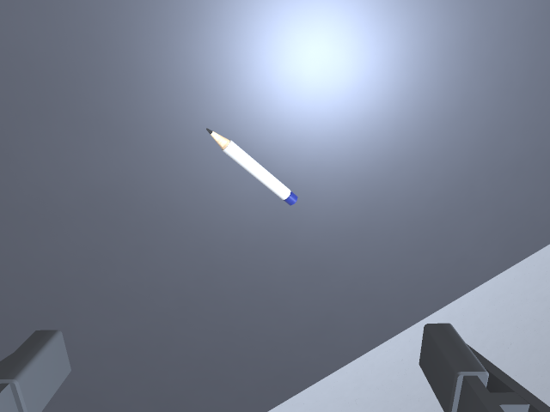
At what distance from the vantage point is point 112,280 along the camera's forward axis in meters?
0.326

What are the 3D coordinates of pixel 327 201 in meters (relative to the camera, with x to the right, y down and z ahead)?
(0.053, -0.005, 0.351)

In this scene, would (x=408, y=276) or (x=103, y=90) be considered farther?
(x=408, y=276)

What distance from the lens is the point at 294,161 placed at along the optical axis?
32.4 cm

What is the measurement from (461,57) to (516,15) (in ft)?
0.200

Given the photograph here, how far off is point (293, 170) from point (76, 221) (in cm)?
19.1

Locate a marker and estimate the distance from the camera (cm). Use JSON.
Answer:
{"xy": [254, 168], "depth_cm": 30.4}

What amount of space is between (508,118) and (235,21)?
294 mm

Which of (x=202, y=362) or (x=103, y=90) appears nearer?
(x=103, y=90)

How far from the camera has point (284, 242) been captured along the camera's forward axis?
0.358 meters

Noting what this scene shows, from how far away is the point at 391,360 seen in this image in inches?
78.01

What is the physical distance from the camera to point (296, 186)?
1.099 ft

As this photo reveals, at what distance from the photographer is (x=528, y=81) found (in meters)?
0.354

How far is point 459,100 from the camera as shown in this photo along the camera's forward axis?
0.342 meters

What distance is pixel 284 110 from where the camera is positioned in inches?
11.86

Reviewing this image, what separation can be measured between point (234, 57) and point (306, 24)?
63mm

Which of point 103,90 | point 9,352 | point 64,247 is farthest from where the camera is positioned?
point 9,352

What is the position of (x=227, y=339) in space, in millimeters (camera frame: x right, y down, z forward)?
(-53, 149, 393)
